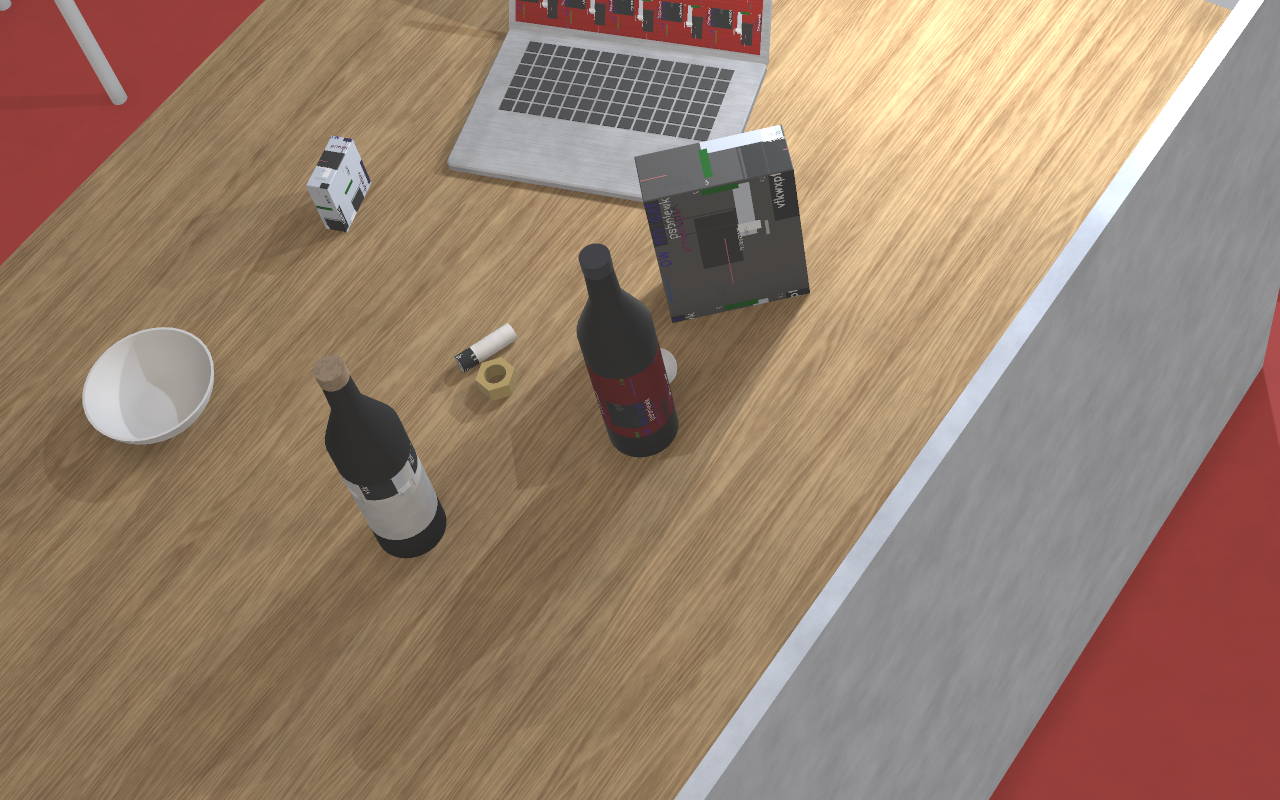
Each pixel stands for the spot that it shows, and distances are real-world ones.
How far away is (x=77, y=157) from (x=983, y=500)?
2.069m

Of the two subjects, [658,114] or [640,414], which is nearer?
[640,414]

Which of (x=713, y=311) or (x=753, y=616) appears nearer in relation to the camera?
(x=753, y=616)

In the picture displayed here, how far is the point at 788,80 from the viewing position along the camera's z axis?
224.8 centimetres

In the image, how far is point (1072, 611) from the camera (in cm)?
235.0

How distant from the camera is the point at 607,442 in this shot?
2011 millimetres

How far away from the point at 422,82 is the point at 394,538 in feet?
2.186

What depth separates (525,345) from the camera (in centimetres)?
209.7

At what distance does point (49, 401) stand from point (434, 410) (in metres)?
0.455

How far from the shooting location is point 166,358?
7.030ft

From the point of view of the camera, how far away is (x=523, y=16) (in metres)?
2.334

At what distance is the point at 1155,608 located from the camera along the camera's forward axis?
8.333 ft

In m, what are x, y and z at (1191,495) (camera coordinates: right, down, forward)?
(0.761, 0.132, 2.622)

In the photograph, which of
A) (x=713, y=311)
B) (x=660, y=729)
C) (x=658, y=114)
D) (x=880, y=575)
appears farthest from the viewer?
(x=658, y=114)

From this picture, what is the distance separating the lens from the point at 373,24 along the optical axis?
2405 millimetres

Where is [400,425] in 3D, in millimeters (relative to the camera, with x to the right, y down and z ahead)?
(-231, 25, 1836)

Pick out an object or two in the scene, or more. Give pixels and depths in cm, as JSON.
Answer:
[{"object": "battery", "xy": [485, 347], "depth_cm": 207.9}, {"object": "bowl", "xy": [149, 386], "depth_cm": 214.0}]

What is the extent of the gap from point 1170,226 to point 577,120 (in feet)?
2.336
